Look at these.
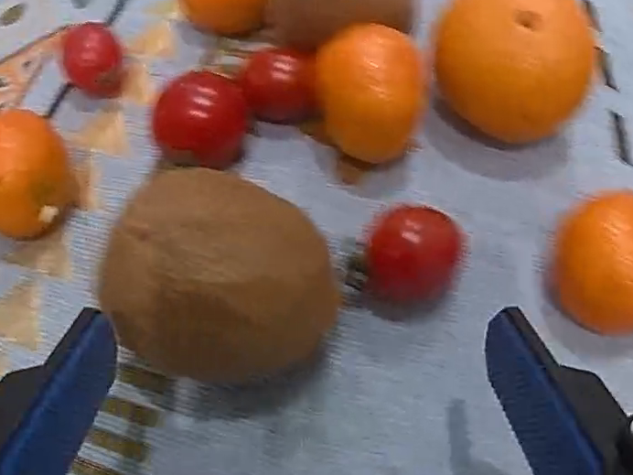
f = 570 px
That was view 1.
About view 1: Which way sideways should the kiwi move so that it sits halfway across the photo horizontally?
right
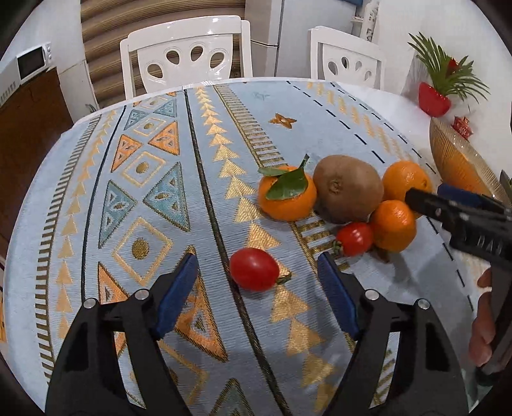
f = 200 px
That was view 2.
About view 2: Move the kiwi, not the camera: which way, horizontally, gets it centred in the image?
left
